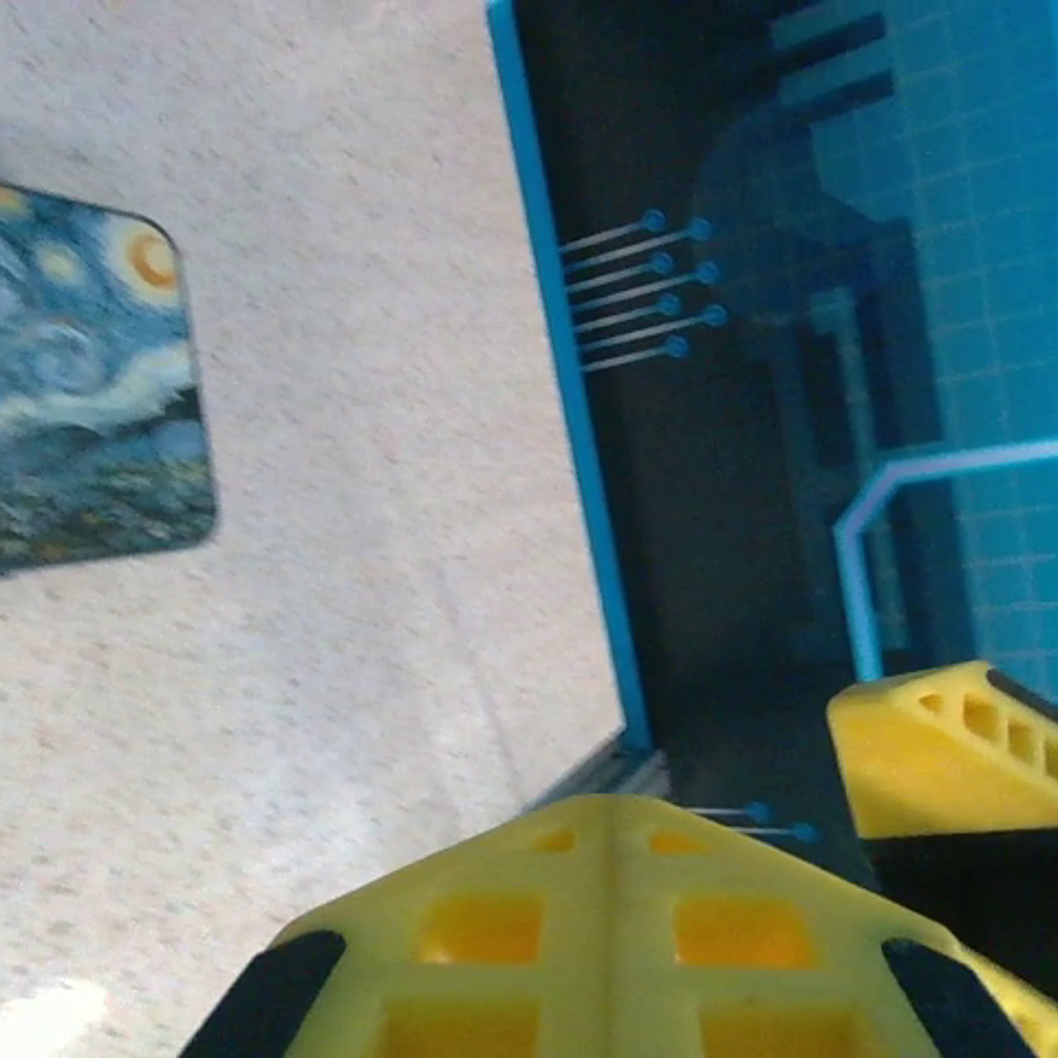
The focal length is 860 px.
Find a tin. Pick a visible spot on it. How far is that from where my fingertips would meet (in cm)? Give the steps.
Where the fingertips would meet: pixel (611, 843), depth ≈ 9.3 cm
Tin: pixel (29, 397), depth ≈ 28.0 cm
Ahead = object depth − fingertip depth = 28.0 − 9.3 = 18.7 cm
Right of the fingertips ≈ -18.9 cm
Down from the fingertips ≈ -7.7 cm
Straight-line distance = √(ahead² + right² + down²) = √(18.7² + (-18.9)² + (-7.7)²) = 27.7 cm
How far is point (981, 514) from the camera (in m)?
0.661
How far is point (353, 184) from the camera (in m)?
0.543
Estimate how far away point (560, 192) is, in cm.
78.2
